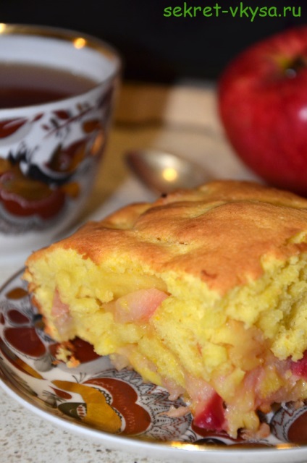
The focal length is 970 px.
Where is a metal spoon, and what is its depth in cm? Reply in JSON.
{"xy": [165, 170], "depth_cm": 45.4}
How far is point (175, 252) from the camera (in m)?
0.308
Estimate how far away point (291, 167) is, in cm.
43.2
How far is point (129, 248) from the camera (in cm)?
31.5
